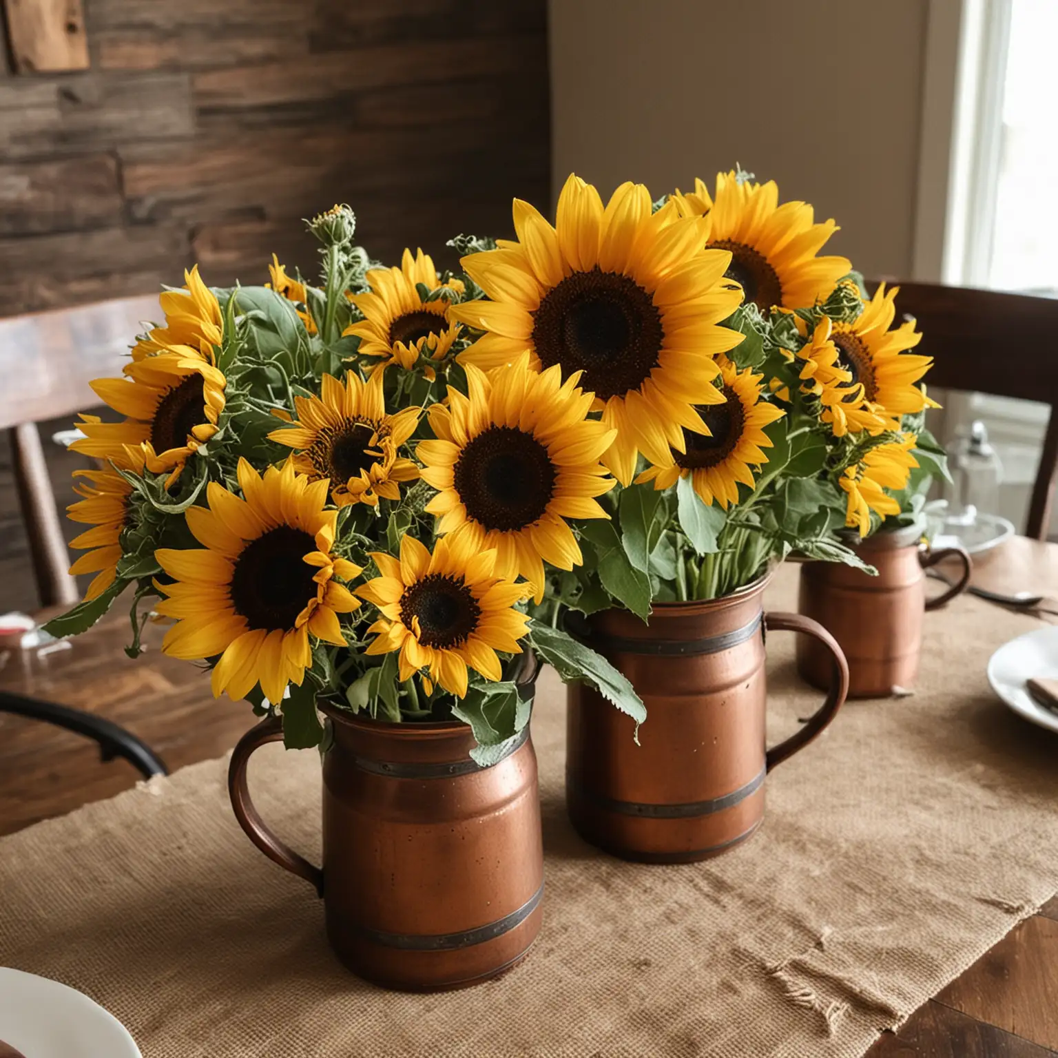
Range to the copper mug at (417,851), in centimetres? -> Approx. 111.8 centimetres.
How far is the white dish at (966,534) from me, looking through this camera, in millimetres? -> Approx. 1904 millimetres.
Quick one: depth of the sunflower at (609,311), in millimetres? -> Approx. 1092 millimetres.
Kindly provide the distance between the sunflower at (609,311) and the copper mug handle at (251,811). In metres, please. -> Approx. 0.363 metres.
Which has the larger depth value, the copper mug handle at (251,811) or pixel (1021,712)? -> Pixel (1021,712).
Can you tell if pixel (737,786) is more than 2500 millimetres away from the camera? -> No.
